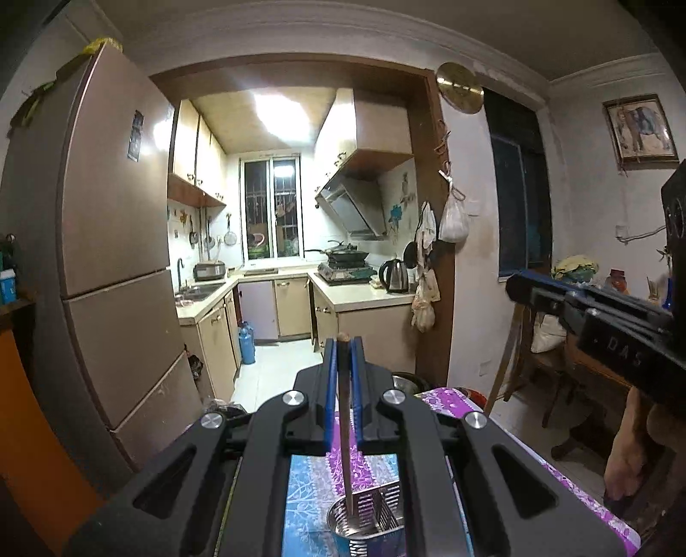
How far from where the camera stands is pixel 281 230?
329.3 cm

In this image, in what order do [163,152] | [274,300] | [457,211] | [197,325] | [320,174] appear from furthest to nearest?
[274,300], [320,174], [197,325], [457,211], [163,152]

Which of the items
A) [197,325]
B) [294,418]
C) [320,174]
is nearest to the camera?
[294,418]

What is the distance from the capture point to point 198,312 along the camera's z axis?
137.3cm

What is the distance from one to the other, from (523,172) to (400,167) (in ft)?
3.05

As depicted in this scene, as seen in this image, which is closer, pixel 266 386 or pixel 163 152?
pixel 163 152

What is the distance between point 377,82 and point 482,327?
1.56 m

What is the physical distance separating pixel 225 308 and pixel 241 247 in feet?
4.26

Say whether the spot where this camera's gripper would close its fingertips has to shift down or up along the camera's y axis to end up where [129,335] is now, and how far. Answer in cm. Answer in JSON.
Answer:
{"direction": "down", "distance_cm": 11.4}

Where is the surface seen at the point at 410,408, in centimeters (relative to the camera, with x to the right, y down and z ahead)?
(2.0, 3.7, 6.9)

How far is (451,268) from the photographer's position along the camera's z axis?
1.28m

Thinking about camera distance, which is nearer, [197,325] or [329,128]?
[197,325]

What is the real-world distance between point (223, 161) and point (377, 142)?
2.15 meters

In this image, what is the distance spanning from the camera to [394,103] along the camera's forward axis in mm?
1347

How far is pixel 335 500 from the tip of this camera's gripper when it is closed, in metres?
0.42

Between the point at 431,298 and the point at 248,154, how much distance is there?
288.7 cm

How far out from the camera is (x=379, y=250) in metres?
2.19

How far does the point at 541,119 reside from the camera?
1.41 m

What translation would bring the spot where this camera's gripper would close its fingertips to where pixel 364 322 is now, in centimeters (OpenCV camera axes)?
(11.7, 18.8, 138.5)

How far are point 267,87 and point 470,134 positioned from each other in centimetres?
118.2

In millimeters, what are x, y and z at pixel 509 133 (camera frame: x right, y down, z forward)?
(1171, -1068, 1368)

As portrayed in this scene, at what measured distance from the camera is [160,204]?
2.551 feet

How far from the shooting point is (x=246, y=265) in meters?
3.17

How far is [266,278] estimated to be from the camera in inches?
109.65

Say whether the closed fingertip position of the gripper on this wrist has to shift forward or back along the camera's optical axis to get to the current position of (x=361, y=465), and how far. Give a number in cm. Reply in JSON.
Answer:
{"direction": "forward", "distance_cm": 31.1}

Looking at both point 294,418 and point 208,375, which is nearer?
point 294,418

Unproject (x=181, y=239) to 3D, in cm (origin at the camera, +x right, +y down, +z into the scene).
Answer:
(-165.8, -45.0, 228.6)
